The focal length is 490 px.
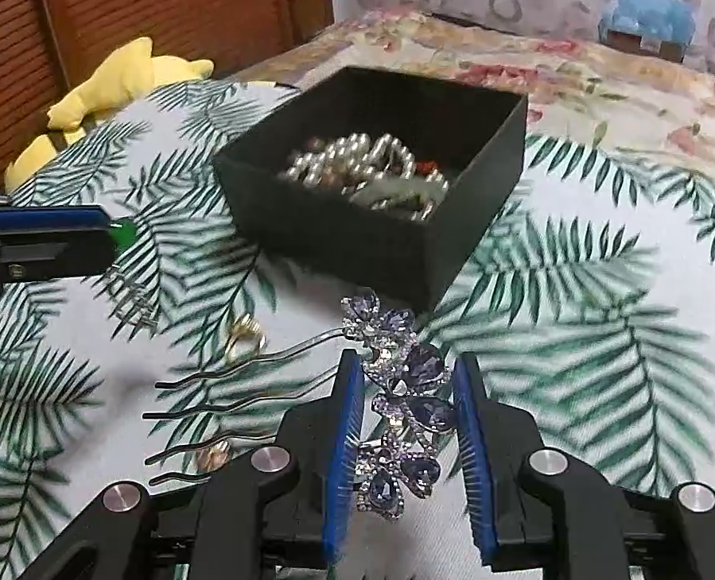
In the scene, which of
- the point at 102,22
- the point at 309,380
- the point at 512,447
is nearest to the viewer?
the point at 512,447

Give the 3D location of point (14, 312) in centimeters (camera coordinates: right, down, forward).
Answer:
(-22.9, 2.0, 26.8)

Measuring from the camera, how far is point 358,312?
148mm

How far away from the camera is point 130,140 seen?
409mm

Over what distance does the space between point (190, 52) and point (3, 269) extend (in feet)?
3.770

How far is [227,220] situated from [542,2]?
199.2 cm

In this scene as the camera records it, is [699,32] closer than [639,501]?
No

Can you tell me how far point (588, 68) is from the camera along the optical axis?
1.061 m

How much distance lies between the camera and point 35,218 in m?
0.151

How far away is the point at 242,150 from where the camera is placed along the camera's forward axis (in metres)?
0.257

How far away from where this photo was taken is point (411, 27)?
1.298 meters

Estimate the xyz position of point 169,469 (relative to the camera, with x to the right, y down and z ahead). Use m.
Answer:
(-0.081, 0.077, 0.188)

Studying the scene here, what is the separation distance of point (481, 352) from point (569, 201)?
0.398 ft

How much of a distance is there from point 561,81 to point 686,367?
105.4 centimetres

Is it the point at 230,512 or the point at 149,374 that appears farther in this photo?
the point at 149,374

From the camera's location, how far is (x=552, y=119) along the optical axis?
2.967 ft

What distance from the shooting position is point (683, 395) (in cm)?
17.2

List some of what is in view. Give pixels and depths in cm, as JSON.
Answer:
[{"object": "yellow plush toy", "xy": [110, 93], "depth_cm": 65.9}, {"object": "black open box", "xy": [380, 180], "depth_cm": 27.4}, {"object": "purple-jewelled hair comb", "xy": [404, 411], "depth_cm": 12.8}]
